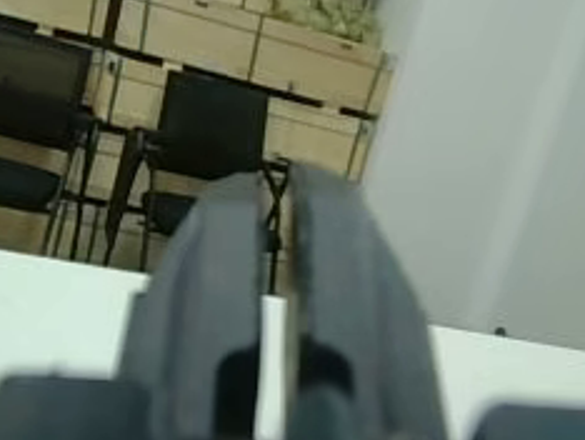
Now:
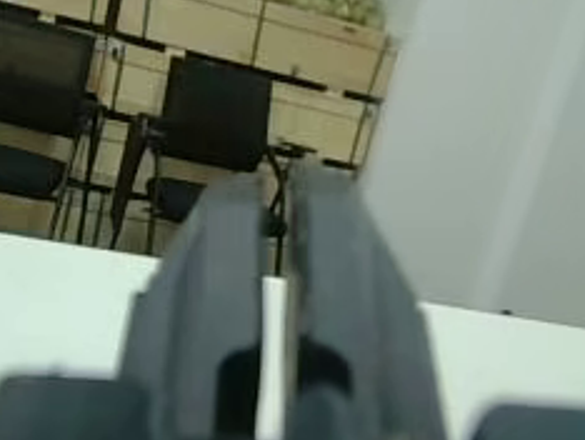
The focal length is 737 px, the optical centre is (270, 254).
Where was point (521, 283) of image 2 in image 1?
[515, 301]
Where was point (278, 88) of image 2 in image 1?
[275, 104]
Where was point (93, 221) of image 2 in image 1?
[88, 234]
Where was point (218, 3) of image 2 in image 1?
[216, 19]
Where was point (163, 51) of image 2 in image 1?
[161, 65]
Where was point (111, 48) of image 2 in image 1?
[108, 62]
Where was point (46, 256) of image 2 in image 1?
[38, 271]
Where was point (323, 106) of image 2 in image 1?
[319, 122]
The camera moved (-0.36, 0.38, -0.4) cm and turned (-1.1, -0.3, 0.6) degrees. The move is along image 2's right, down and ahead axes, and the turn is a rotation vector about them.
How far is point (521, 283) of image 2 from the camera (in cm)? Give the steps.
In image 1: (515, 301)
Lens distortion: small
Corrected for the turn = (515, 301) rotated by (1.1, 0.3, -0.6) degrees = (519, 284)
Shift in x = 519 - 521 = -2 px, too small to triangulate
Depth by eye ≈ 287.5 cm
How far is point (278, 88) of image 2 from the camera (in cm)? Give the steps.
In image 1: (275, 104)
Lens distortion: small
Corrected for the turn = (275, 104) rotated by (1.1, 0.3, -0.6) degrees = (277, 89)
Shift in x = 277 - 278 = -1 px, too small to triangulate
Depth by eye ≈ 284.3 cm
